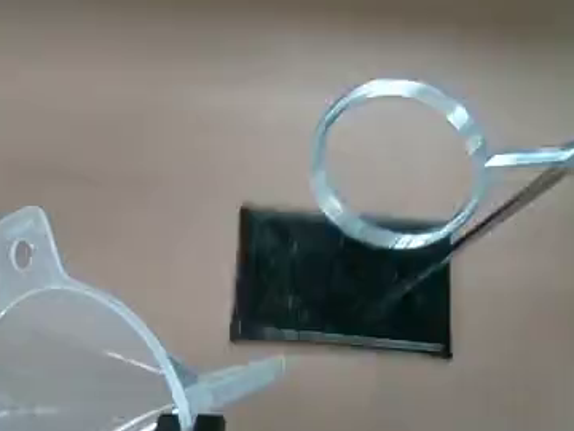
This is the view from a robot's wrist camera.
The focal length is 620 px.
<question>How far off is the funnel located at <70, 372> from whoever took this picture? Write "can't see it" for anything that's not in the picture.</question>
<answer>roughly 0.207 meters</answer>
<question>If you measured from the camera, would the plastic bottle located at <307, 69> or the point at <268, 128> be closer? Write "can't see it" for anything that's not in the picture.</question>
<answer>can't see it</answer>
